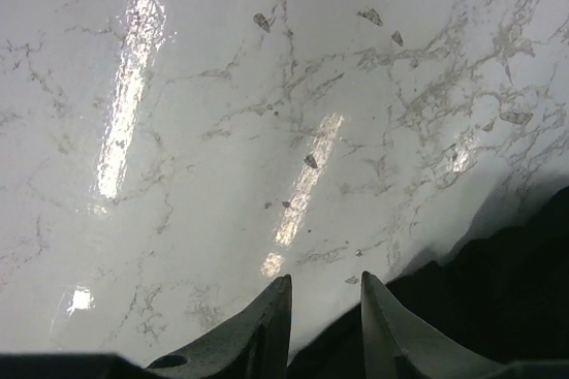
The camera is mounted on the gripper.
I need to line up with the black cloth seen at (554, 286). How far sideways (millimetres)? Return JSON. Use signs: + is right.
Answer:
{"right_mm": 171}
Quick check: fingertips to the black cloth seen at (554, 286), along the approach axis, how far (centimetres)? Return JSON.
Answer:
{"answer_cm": 8.1}
